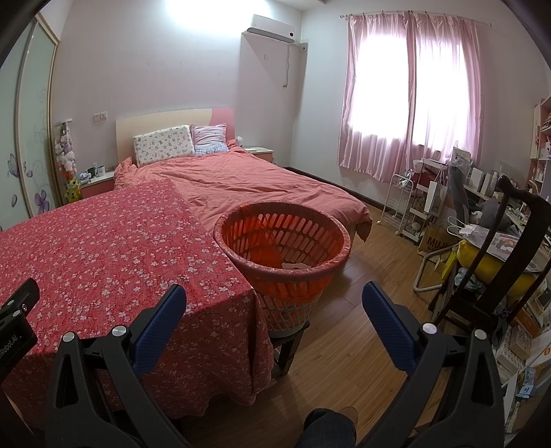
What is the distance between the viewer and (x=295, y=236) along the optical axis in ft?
1.813

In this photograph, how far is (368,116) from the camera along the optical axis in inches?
83.07

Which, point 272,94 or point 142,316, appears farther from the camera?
point 272,94

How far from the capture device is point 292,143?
10.680 feet

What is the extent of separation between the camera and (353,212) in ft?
3.931

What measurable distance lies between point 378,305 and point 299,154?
131.61 inches

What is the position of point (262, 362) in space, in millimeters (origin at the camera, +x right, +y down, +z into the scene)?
(-24, 250, 328)

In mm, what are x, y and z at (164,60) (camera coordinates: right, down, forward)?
(-1248, -1839, 1599)

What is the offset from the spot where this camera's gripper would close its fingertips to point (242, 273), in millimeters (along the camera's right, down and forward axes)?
(-52, 37, 187)

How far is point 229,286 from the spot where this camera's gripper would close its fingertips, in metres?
0.153

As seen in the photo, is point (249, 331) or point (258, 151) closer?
point (249, 331)

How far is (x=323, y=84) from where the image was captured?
8.121ft

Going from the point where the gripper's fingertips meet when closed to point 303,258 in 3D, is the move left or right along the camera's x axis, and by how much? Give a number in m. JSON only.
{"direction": "right", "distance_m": 0.072}

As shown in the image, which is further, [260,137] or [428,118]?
[260,137]

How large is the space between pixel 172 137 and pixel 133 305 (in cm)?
221.4

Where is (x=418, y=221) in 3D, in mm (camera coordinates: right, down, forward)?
(1413, -38, 1758)

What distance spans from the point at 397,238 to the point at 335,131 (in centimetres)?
163.4

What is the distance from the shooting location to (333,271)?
33.0 cm

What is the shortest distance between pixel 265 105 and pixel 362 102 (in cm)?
133.9

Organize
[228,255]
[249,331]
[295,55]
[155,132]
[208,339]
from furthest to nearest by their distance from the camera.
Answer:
[295,55]
[155,132]
[228,255]
[249,331]
[208,339]

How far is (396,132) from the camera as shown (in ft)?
6.206

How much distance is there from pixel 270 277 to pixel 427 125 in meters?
2.243

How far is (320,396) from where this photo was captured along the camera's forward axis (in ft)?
2.121

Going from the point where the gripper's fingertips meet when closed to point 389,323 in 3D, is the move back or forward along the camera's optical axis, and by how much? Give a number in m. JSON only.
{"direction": "back", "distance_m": 0.053}

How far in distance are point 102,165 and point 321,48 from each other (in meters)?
3.258

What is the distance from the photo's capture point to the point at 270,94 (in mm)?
2639

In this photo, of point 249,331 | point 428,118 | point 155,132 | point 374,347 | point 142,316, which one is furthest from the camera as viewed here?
point 155,132
